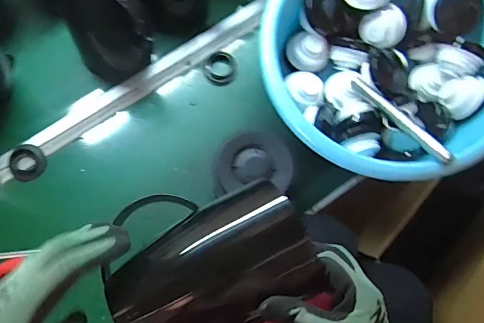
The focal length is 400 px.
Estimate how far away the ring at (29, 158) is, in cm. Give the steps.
Edges: (7, 163), (47, 163)
Real size ≈ 6.7 cm
Size in pixels = 47 − 7 = 40 px
Distance from the camera = focal length × real size ÷ size in pixels = 400 × 6.7 ÷ 40 = 67.0 cm
